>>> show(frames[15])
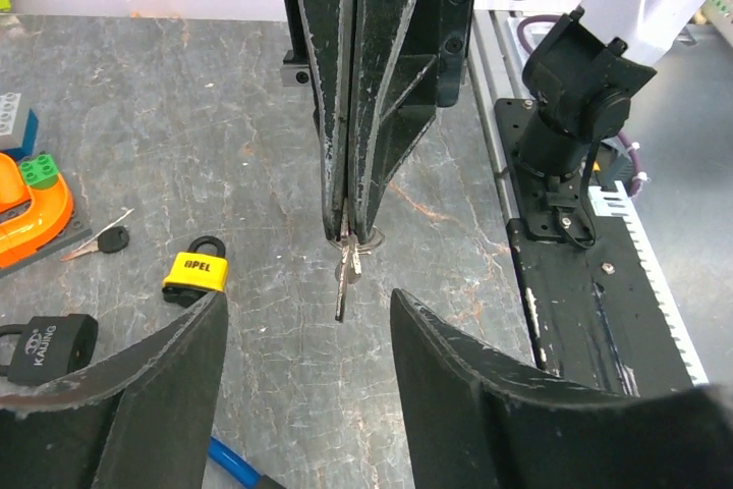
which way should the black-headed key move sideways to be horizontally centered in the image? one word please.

right

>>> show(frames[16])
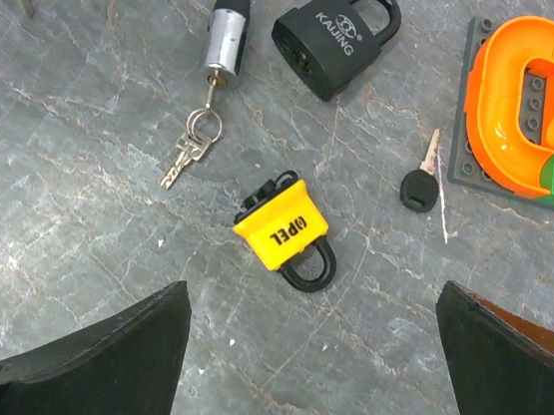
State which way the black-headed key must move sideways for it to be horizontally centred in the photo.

left

